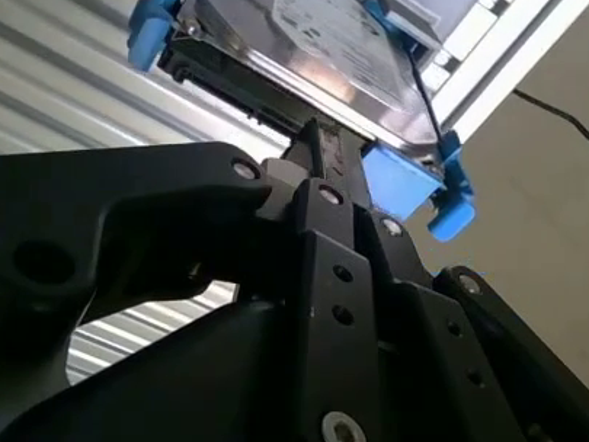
Of pixel (53, 12) and pixel (537, 124), the more remote from the camera is pixel (537, 124).
Between pixel (57, 224) and pixel (194, 32), the one more in the foreground is pixel (57, 224).
Out of pixel (537, 311) and pixel (335, 394), closest to the camera is pixel (335, 394).
Seen from the camera, pixel (48, 381) lies at a depth of 0.073 m.
The real-world distance between pixel (537, 124) and pixel (48, 381) is approximately 1.327 m.
